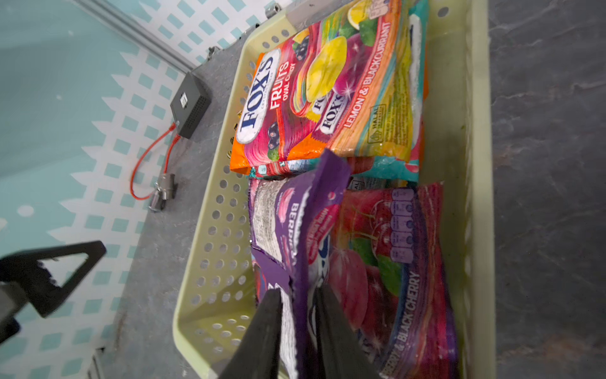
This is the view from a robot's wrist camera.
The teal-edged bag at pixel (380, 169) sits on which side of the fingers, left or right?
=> Right
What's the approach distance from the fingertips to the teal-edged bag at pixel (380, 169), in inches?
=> 2.2 inches
